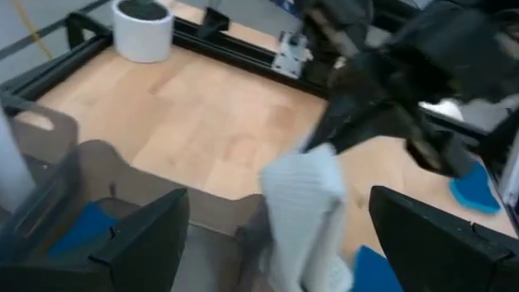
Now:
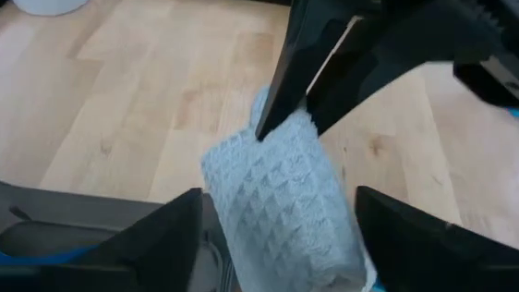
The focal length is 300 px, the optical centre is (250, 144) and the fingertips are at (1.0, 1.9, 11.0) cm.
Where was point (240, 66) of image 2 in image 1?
[270, 126]
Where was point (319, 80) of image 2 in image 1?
[334, 133]
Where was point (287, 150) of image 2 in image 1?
[319, 158]
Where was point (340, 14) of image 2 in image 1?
[353, 105]
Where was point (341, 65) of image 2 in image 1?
[345, 128]
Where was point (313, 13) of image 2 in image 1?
[342, 102]
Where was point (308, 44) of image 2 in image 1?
[335, 114]
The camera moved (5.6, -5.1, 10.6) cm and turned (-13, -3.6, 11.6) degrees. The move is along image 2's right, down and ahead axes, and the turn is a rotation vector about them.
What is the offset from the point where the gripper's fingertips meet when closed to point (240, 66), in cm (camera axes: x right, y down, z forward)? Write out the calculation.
Match in image 1: (270, 126)
Lens distortion: small
Without the rotation = (270, 126) rotated by (13, 3.6, -11.6) degrees = (279, 50)
Shift in x = 279 - 240 = 39 px
Pixels from centre = 279 - 250 = 29 px
Depth = (focal length · move right - pixels from centre · move ahead) / shift = (300 · 5.6 - 29 · 10.6) / 39 = (1680 - 307.4) / 39 = 1372.6 / 39 = 35.2 cm
Right of the camera = (x - centre x) · depth / focal length = (240 - 250) · 35.2 / 300 = -1.2 cm
Down from the camera = (y - centre y) · depth / focal length = (66 - 144) · 35.2 / 300 = -9.2 cm
Offset = (right, down, depth) - fingertips = (-1.2, -9.2, 35.2) - (1.0, 1.9, 11.0) = (-2.2, -11.1, 24.2) cm
Would the fingertips close on that exact spot? no
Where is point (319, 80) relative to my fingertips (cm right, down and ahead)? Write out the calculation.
Match in image 1: (334, 133)
Lens distortion: small
Without the rotation = (334, 133) rotated by (13, 3.6, -11.6) degrees = (347, 42)
Shift in y = 42 - 80 = -38 px
Pixels from centre = 42 - 144 = -102 px
Depth = (focal length · move down - pixels from centre · move ahead) / shift = (300 · (-5.1) - (-102) · 10.6) / (-38) = (-1530 - (-1081.2)) / (-38) = -448.8 / (-38) = 11.8 cm
Right of the camera = (x - centre x) · depth / focal length = (319 - 250) · 11.8 / 300 = 2.7 cm
Down from the camera = (y - centre y) · depth / focal length = (80 - 144) · 11.8 / 300 = -2.5 cm
Offset = (right, down, depth) - fingertips = (2.7, -2.5, 11.8) - (1.0, 1.9, 11.0) = (1.7, -4.4, 0.8) cm
Would the fingertips close on that exact spot? no
